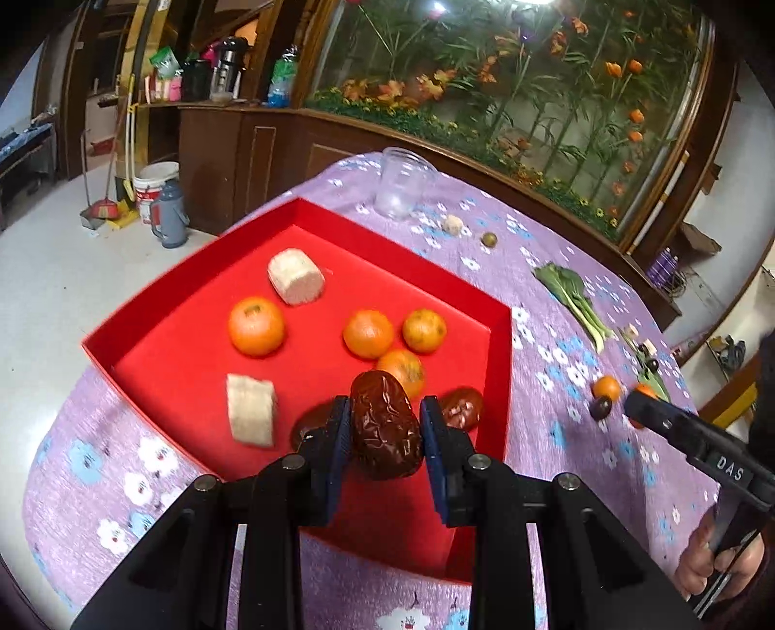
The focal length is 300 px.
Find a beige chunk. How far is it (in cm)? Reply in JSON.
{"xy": [297, 281], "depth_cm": 19.5}
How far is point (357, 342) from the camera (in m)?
0.19
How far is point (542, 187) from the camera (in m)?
1.16
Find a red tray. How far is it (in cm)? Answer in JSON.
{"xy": [165, 351], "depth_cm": 14.7}
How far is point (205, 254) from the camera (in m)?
0.18
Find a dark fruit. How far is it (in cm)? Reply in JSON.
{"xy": [601, 407], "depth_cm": 23.6}
